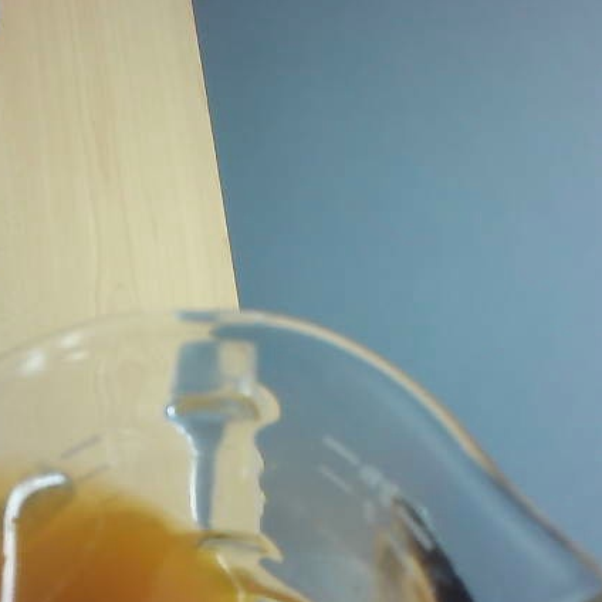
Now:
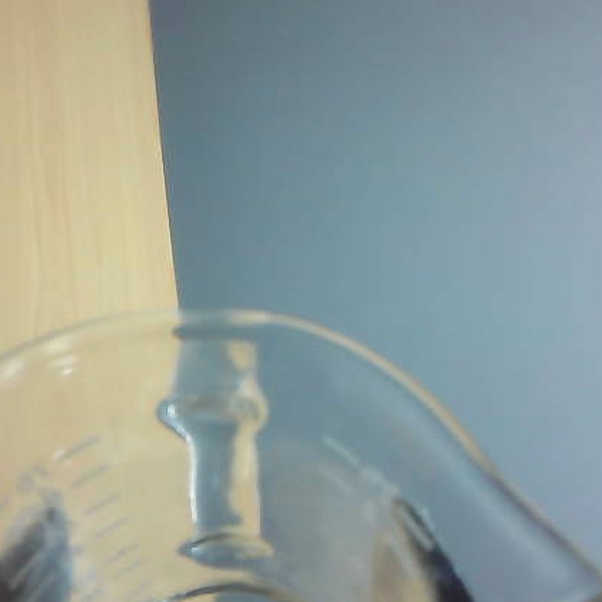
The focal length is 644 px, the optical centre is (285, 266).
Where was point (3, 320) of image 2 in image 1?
[65, 297]
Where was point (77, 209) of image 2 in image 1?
[130, 186]
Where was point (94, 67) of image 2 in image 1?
[139, 43]
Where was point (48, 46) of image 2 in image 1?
[93, 23]
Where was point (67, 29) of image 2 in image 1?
[110, 5]
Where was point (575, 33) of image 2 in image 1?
out of view
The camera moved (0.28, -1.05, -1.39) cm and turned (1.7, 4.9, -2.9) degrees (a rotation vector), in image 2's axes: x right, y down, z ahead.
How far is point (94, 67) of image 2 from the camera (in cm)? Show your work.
Same point in image 1: (139, 43)
Lens distortion: small
With the camera's turn undone = (139, 43) rotated by (-1.7, -4.9, 2.9) degrees = (93, 51)
Parallax in y = 51 − 67 = -16 px
Pixels from centre = 51 − 266 = -215 px
Depth = (focal length × move down − pixels from centre × move ahead) ÷ parallax = (644 × (-1.05) − (-215) × (-1.39)) ÷ (-16) = (-676.2 − 298.85) ÷ (-16) = -975.05 ÷ (-16) = 60.9 cm
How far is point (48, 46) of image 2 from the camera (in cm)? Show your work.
Same point in image 1: (93, 23)
Lens distortion: small
With the camera's turn undone = (93, 23) rotated by (-1.7, -4.9, 2.9) degrees = (46, 27)
Parallax in y = 27 − 46 = -19 px
Pixels from centre = 27 − 266 = -239 px
Depth = (focal length × move down − pixels from centre × move ahead) ÷ parallax = (644 × (-1.05) − (-239) × (-1.39)) ÷ (-19) = (-676.2 − 332.21) ÷ (-19) = -1008.41 ÷ (-19) = 53.1 cm
